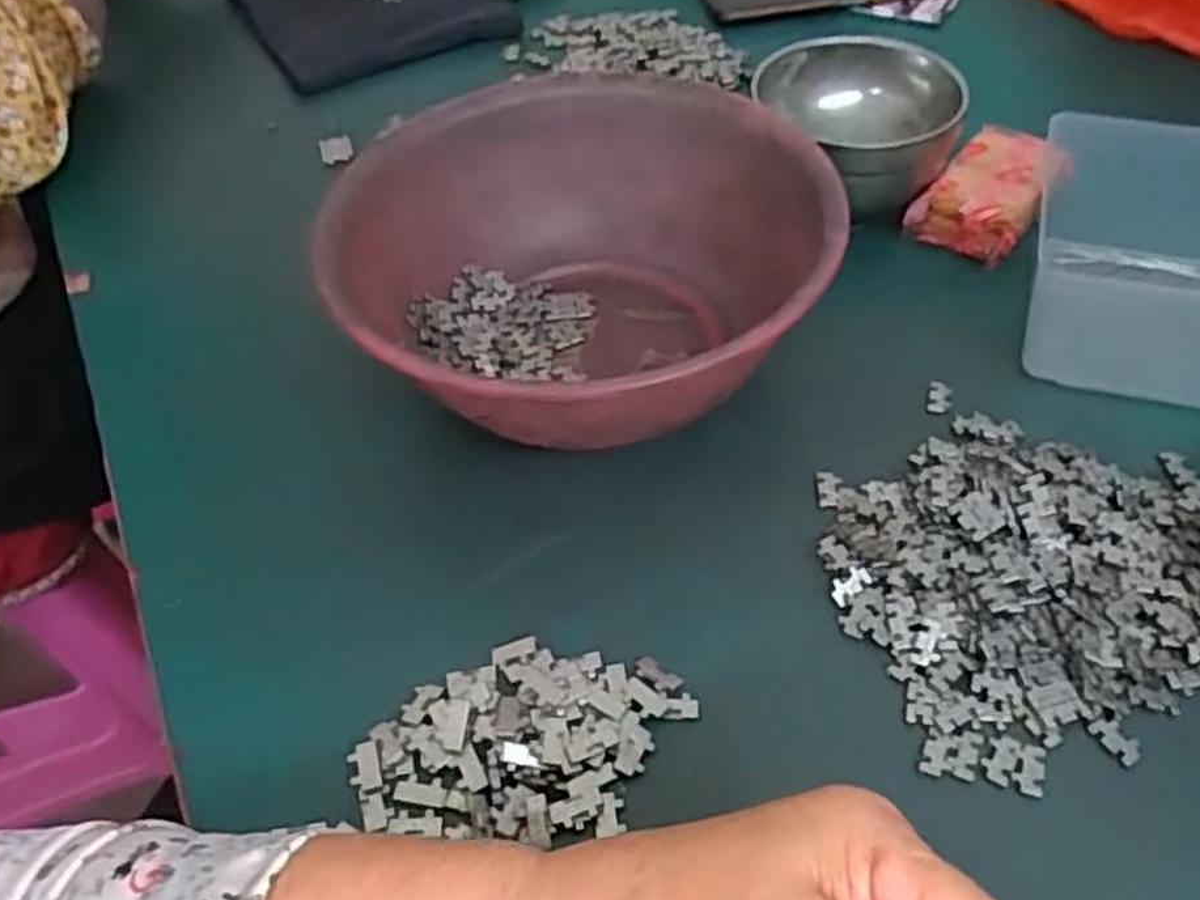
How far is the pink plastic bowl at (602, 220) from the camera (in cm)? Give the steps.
Opposite edges: (308, 249), (847, 249)
Real span ~ 23.9 cm
Span in the image = 847 - 308 = 539 px
Focal length ~ 940 px
Distance from the camera = focal length * real span / span in the image = 940 * 23.9 / 539 = 41.7 cm
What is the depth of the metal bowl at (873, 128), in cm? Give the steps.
Opposite edges: (772, 54), (902, 216)
Real span ~ 11.1 cm
Span in the image = sqrt((902 - 772)**2 + (216 - 54)**2) = 208 px
Distance from the camera = focal length * real span / span in the image = 940 * 11.1 / 208 = 50.2 cm
